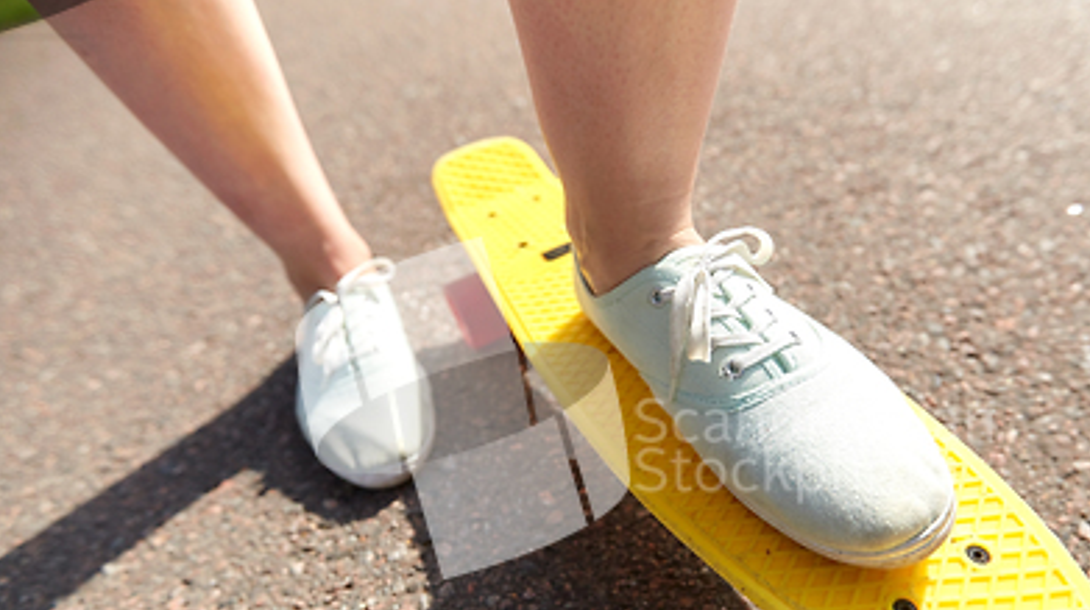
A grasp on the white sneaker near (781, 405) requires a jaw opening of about 0.09 m.
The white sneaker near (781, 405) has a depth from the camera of 0.50 m.
